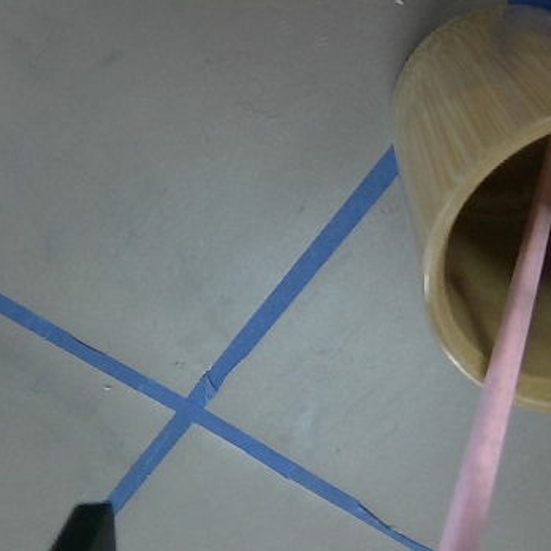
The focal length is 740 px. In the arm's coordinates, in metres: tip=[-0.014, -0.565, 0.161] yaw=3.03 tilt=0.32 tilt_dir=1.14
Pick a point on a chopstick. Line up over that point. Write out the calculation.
Chopstick: pixel (512, 360)
Where the gripper would land: (347, 230)
Error right in the picture ≈ 0.042 m
Error up in the picture ≈ 0.018 m, after correcting for the viewing angle (in raw pixels, the point is below the landing spot)
Picture right, in the arm's axes = (cos(yaw), sin(yaw)) = (cos(3.03), sin(3.03)) = (-0.994, 0.111)
Picture up, in the arm's axes = (-sin(yaw), cos(yaw)) = (-0.111, -0.994)
Move = error right * picture right + error up * picture up = 0.042 * (-0.994, 0.111) + 0.018 * (-0.111, -0.994) = (-0.044, -0.013) m
Target = tip + move = (-0.014, -0.565) + (-0.044, -0.013) = (-0.058, -0.578) m
Distance to move = sqrt((-0.044)^2 + (-0.013)^2) = 0.046 m
Lined up to begin with (within 0.02 m)? 0.046 >= 0.02, so no
